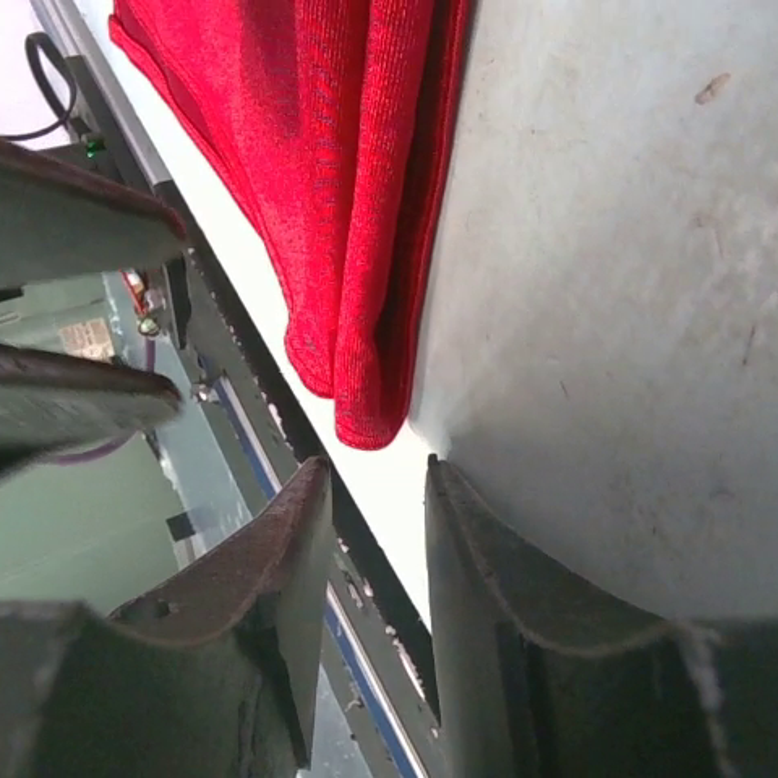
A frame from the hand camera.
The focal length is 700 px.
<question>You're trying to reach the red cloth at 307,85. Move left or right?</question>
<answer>left</answer>
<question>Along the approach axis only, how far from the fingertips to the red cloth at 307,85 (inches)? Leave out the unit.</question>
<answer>1.0</answer>
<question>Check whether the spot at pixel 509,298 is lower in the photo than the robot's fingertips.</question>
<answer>no</answer>
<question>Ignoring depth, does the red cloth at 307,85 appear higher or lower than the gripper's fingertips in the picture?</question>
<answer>higher</answer>
